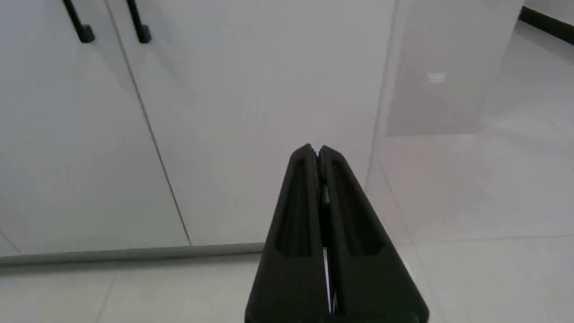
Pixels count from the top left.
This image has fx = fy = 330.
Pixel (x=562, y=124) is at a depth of 1.161 m.
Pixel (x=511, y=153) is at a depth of 1.062 m.
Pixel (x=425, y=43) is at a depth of 1.008 m.
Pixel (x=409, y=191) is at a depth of 0.957 m.
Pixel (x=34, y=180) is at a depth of 0.608 m.
